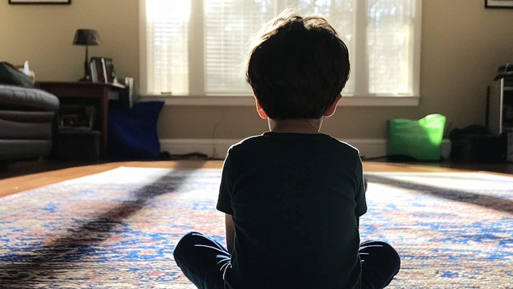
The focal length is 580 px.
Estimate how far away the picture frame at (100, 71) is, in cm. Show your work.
Edges: (102, 57), (102, 82)
True size ≈ 21.0 cm
Apparent size = 82 - 57 = 25 px
Depth = focal length × true size / apparent size = 580 × 21.0 / 25 = 487.2 cm
